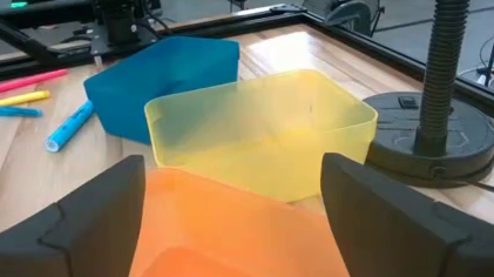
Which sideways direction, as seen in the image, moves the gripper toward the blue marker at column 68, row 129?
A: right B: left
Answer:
B
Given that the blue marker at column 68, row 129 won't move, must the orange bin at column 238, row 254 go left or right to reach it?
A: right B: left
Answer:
B
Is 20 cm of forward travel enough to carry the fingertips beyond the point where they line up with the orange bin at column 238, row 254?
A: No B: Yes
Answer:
B
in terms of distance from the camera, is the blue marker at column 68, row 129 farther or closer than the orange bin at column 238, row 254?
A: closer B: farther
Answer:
B
